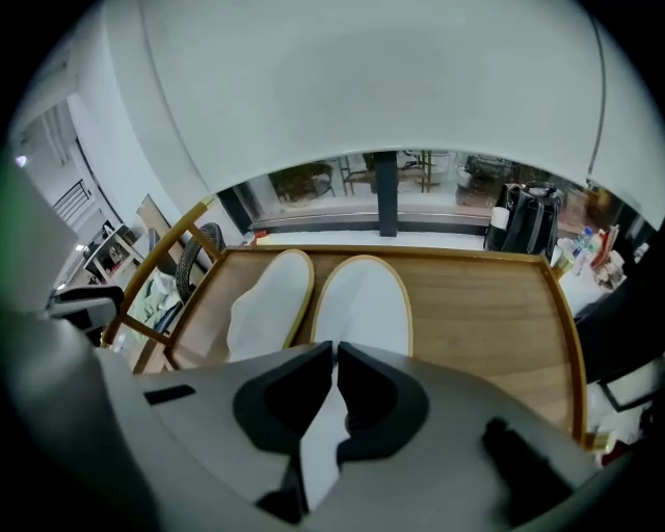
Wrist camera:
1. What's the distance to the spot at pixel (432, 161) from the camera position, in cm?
approx. 62.7 cm
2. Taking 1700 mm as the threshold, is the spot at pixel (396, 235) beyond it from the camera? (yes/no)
no
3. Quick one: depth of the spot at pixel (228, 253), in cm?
approx. 34.8 cm
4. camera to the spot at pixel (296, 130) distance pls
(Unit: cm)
approx. 41.1 cm
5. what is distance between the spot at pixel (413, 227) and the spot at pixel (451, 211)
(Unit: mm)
approx. 240 mm
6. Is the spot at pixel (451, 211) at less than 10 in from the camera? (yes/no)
no
